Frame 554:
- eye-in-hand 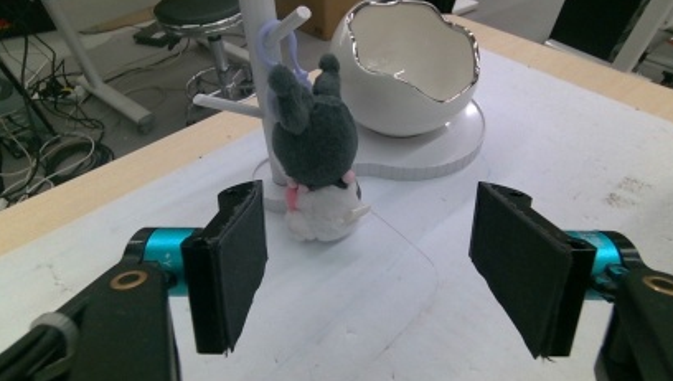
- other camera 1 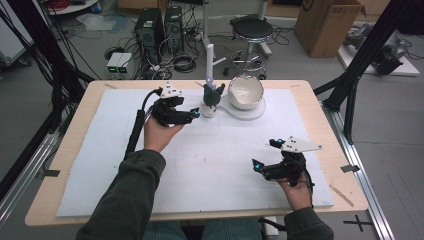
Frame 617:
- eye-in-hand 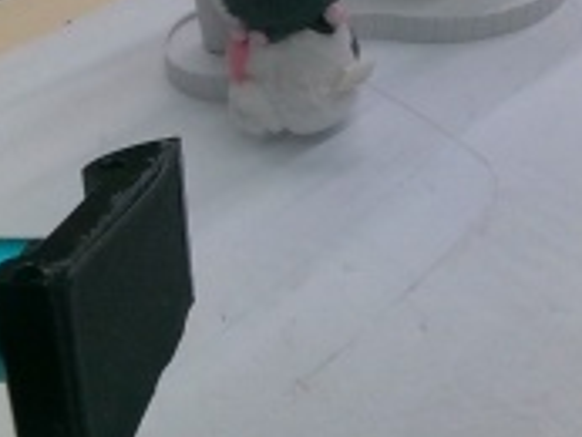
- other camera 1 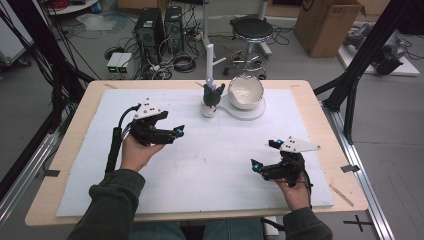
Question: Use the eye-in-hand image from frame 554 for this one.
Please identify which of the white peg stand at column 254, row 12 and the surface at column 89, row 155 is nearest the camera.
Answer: The white peg stand at column 254, row 12.

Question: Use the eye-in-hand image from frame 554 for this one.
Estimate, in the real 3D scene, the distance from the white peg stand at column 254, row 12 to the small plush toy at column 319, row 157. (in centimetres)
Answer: Approx. 9.1 cm.

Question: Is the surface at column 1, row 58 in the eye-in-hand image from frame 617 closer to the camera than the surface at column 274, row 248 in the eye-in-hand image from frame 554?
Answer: No.

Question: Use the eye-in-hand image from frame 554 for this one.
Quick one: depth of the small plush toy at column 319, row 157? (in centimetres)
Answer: Approx. 22.7 cm.

